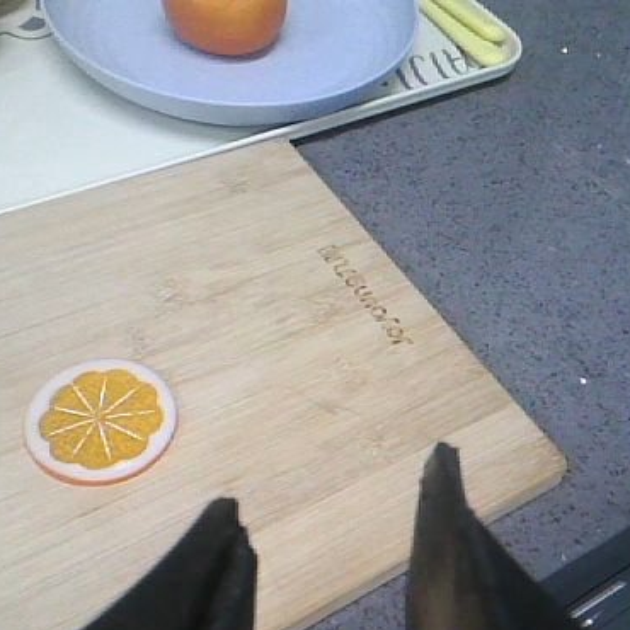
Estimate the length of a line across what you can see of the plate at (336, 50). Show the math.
True span: about 18.5 cm
Opposite edges: (75, 63), (400, 63)
Span in the image = 400 - 75 = 325 px
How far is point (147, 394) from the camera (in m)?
0.337
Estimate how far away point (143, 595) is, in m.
0.091
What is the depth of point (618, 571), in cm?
37.7
